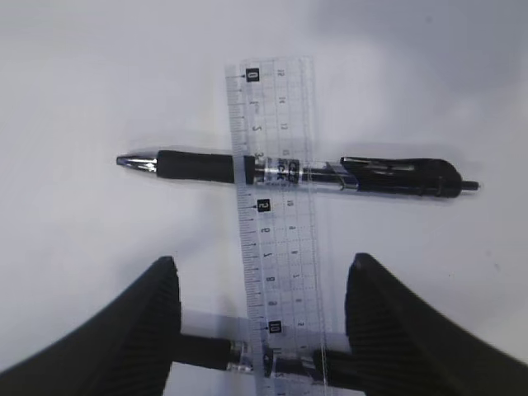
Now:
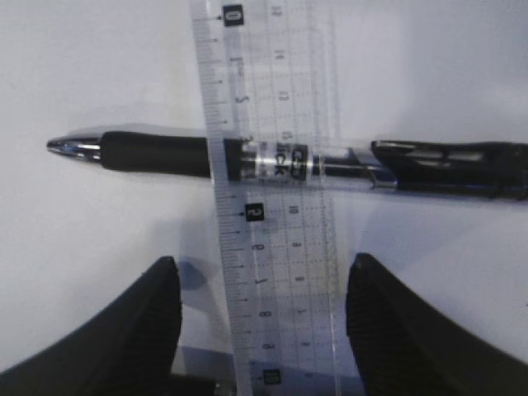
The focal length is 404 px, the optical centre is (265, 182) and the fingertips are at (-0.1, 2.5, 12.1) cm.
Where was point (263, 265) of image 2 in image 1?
[269, 243]
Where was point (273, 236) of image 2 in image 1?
[276, 222]
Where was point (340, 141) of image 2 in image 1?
[320, 157]
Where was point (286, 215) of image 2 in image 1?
[285, 207]
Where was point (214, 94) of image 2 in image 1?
[238, 125]
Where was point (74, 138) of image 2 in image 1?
[137, 155]
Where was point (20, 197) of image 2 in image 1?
[89, 199]
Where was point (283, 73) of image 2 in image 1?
[284, 112]
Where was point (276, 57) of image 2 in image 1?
[280, 101]
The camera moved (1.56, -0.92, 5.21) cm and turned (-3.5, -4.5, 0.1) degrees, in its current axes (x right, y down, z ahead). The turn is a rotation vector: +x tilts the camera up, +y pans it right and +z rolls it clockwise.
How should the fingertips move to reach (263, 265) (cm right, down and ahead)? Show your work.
Same point in image 1: (269, 243)
Lens distortion: small
With the camera's turn undone = (269, 243) rotated by (3.5, 4.5, -0.1) degrees = (301, 218)
Shift in y = 218 - 265 = -47 px
Pixels from centre = 218 - 182 = 36 px
Depth = (focal length * move down - pixels from centre * move ahead) / shift = (404 * (-0.92) - 36 * 5.21) / (-47) = (-371.68 - 187.56) / (-47) = -559.24 / (-47) = 11.9 cm
Right of the camera = (x - centre x) * depth / focal length = (263 - 265) * 11.9 / 404 = -0.1 cm
Down from the camera = (y - centre y) * depth / focal length = (265 - 182) * 11.9 / 404 = 2.4 cm
From the fingertips = (right, down, depth) - fingertips = (-0.1, 2.4, 11.9) - (-0.1, 2.5, 12.1) = (0.0, -0.1, -0.2) cm
Is that point where the fingertips would close? yes
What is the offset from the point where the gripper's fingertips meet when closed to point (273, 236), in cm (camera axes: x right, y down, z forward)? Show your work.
Same point in image 1: (276, 222)
Lens distortion: small
With the camera's turn undone = (276, 222) rotated by (3.5, 4.5, -0.1) degrees = (308, 197)
Shift in y = 197 - 236 = -39 px
Pixels from centre = 197 - 182 = 15 px
Depth = (focal length * move down - pixels from centre * move ahead) / shift = (404 * (-0.92) - 15 * 5.21) / (-39) = (-371.68 - 78.15) / (-39) = -449.83 / (-39) = 11.5 cm
Right of the camera = (x - centre x) * depth / focal length = (273 - 265) * 11.5 / 404 = 0.2 cm
Down from the camera = (y - centre y) * depth / focal length = (236 - 182) * 11.5 / 404 = 1.5 cm
From the fingertips = (right, down, depth) - fingertips = (0.2, 1.5, 11.5) - (-0.1, 2.5, 12.1) = (0.3, -1.0, -0.6) cm
Is that point where the fingertips would close? maybe
